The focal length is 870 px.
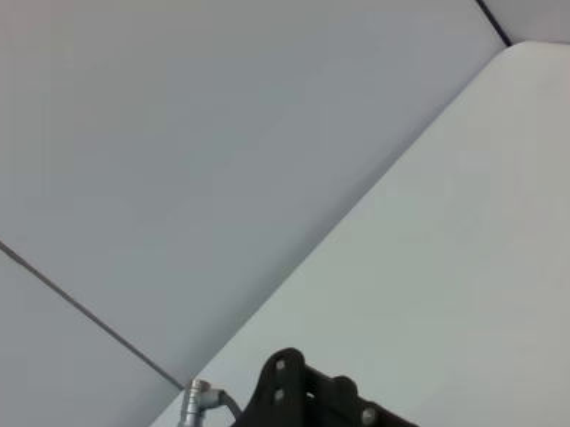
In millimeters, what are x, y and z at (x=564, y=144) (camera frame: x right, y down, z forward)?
(190, -47, 605)

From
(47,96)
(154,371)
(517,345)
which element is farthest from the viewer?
(154,371)

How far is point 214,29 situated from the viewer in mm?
672

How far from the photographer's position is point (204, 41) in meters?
0.671

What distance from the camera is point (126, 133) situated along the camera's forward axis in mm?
668

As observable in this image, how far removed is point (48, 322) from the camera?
68.6cm

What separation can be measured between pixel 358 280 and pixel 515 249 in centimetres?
13.3

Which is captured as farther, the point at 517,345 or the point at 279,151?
the point at 279,151

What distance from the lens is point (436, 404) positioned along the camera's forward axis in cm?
51.4

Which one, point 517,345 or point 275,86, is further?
point 275,86

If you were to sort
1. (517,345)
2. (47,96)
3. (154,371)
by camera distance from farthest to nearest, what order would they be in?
(154,371) > (47,96) > (517,345)

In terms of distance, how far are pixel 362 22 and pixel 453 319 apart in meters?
0.274

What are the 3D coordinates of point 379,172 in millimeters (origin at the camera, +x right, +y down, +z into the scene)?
(82, -35, 759)

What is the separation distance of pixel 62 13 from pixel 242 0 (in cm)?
13.4

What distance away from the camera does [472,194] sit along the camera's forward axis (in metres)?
0.635

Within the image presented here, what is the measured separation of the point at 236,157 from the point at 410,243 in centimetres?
16.0

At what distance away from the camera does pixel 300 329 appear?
2.171 ft

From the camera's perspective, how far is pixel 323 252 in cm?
71.5

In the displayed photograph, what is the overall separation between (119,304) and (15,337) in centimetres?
8.4

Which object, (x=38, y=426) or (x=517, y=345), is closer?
(x=517, y=345)

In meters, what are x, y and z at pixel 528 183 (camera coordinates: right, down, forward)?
(0.165, -0.020, 0.601)

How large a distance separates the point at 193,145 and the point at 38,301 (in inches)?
6.77

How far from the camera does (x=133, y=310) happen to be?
28.02 inches
